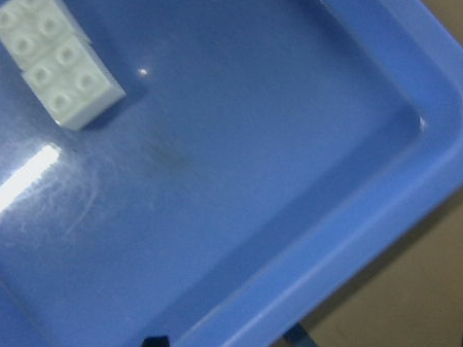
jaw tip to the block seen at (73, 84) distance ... 16.0 centimetres
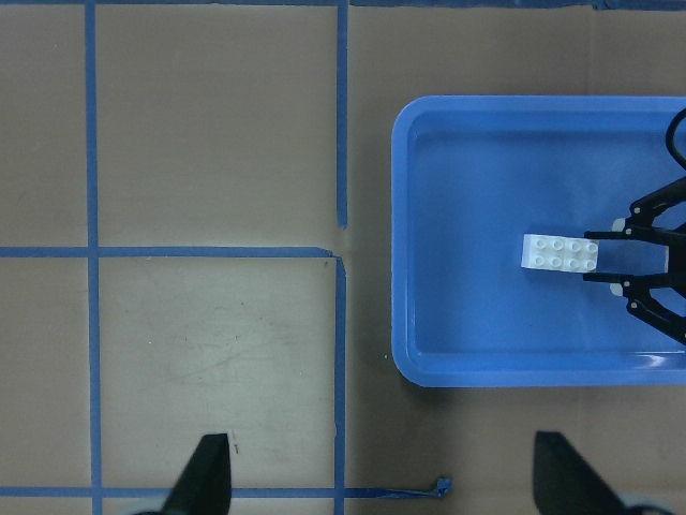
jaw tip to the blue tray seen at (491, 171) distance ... 37.3 centimetres
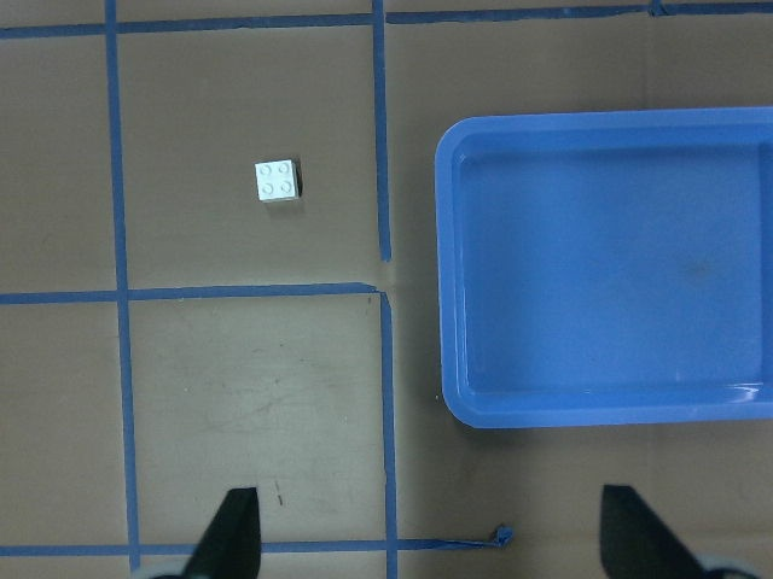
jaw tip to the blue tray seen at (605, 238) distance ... 40.0 centimetres
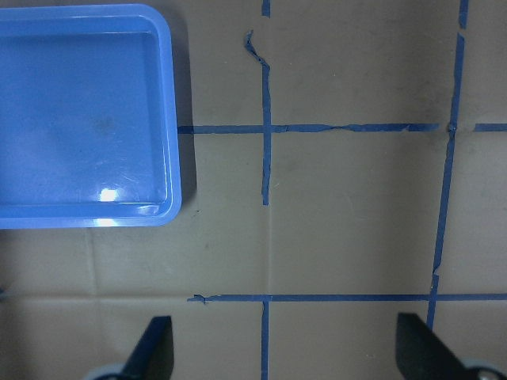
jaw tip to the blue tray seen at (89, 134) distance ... 40.9 centimetres
